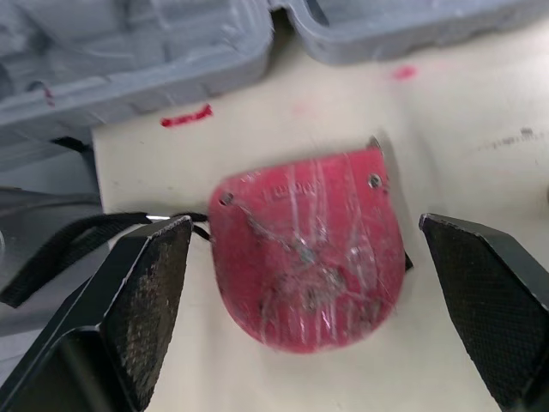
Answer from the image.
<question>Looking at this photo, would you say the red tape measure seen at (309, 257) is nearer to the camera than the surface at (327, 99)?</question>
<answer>yep</answer>
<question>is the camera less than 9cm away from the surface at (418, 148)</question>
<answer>nope</answer>
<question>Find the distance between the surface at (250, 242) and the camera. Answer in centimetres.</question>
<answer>10.0</answer>
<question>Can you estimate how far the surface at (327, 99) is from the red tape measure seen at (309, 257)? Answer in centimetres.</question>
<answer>6.4</answer>
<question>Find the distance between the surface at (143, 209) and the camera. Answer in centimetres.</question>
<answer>12.2</answer>
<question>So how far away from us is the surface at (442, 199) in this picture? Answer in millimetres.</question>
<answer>120</answer>
